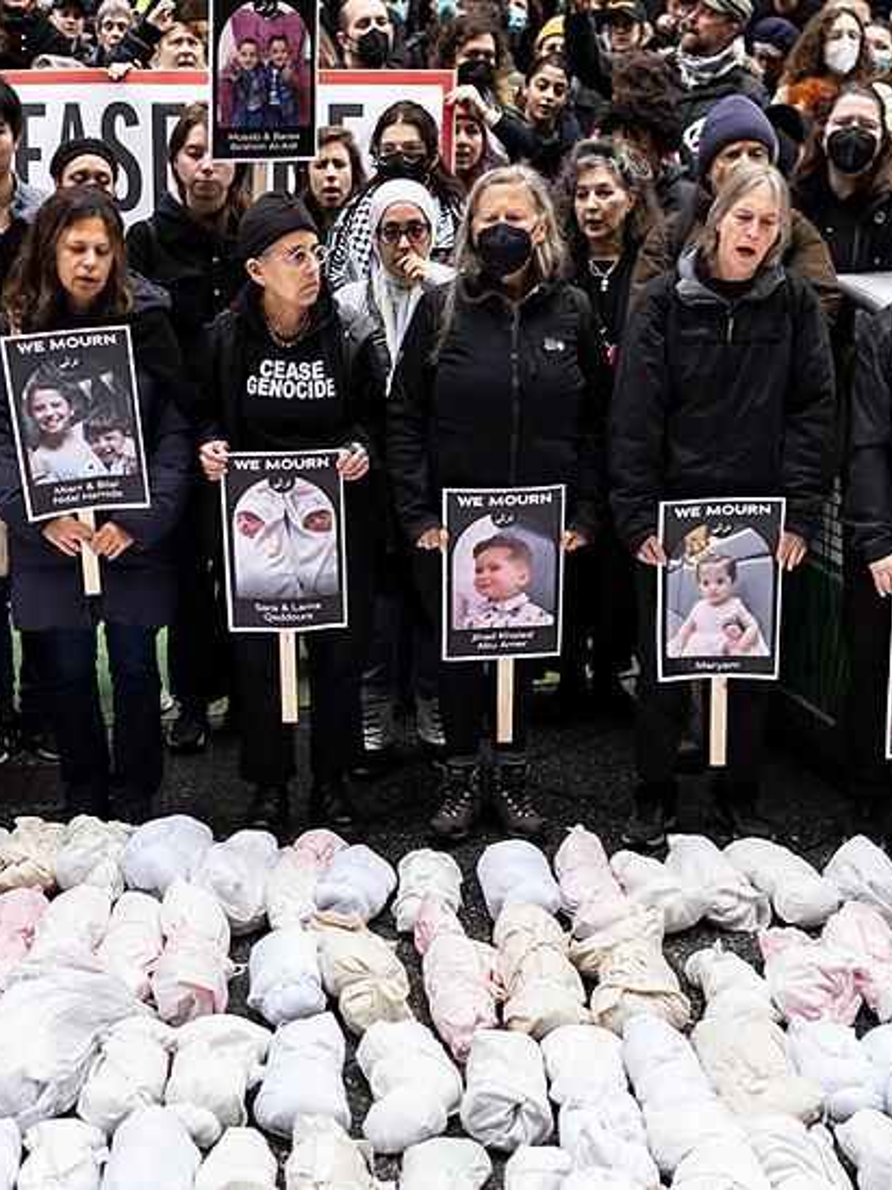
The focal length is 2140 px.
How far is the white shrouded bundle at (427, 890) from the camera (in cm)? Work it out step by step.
Opposite edges: (411, 851), (411, 930)
True size ≈ 19.6 cm
Apparent size = 930 - 851 = 79 px
Depth = focal length · true size / apparent size = 2140 · 19.6 / 79 = 530.9 cm
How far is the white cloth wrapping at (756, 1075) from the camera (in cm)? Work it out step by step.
Opposite edges: (695, 1025), (818, 1118)
True size ≈ 30.9 cm
Apparent size = √((818 - 695)² + (1118 - 1025)²) = 154 px
Depth = focal length · true size / apparent size = 2140 · 30.9 / 154 = 429.4 cm
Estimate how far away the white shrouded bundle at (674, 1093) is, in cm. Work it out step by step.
Opposite edges: (632, 1018), (697, 1146)
True size ≈ 28.2 cm
Apparent size = √((697 - 632)² + (1146 - 1018)²) = 144 px
Depth = focal length · true size / apparent size = 2140 · 28.2 / 144 = 419.1 cm
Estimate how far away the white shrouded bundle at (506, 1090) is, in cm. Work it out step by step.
Opposite edges: (507, 1030), (507, 1152)
True size ≈ 23.9 cm
Apparent size = 1152 - 1030 = 122 px
Depth = focal length · true size / apparent size = 2140 · 23.9 / 122 = 419.2 cm
